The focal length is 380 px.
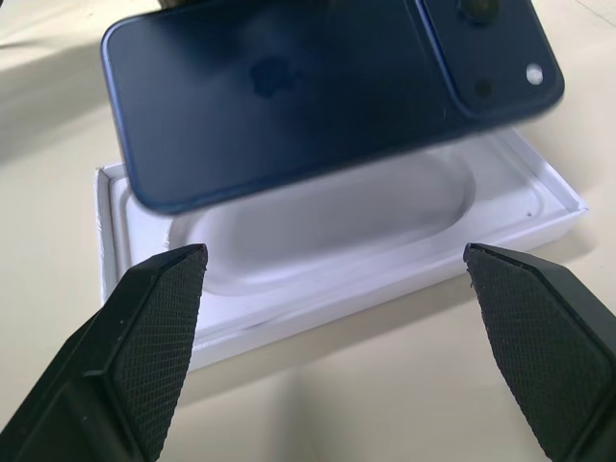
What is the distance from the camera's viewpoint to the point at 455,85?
0.405ft

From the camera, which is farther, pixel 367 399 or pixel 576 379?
pixel 367 399

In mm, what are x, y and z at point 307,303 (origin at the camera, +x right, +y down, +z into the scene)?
(2, 26, 135)

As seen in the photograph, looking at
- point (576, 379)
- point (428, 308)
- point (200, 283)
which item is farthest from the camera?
point (428, 308)

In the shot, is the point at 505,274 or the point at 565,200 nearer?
the point at 505,274

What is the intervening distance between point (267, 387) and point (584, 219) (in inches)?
5.23

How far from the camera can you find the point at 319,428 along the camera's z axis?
0.12m

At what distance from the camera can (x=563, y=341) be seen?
63 millimetres

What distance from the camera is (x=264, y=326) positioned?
0.423ft

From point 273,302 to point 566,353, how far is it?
0.09m

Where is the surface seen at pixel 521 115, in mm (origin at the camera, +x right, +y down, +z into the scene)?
(74, -39, 128)

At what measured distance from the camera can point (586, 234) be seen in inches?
5.53

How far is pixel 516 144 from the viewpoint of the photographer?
16.5 cm

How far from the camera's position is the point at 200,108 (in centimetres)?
12.0

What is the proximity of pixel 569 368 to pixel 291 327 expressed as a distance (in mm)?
85

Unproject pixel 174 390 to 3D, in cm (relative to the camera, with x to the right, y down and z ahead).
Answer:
(-2.5, 3.1, 7.4)

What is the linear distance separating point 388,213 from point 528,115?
59 mm

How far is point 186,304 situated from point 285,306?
0.06 meters

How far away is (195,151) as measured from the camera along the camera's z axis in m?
0.12

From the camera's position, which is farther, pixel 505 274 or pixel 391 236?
pixel 391 236

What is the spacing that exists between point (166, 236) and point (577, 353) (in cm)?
14.2

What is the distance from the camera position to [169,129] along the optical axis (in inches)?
4.67

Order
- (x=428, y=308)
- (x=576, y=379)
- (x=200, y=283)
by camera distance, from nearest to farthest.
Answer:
(x=576, y=379) < (x=200, y=283) < (x=428, y=308)
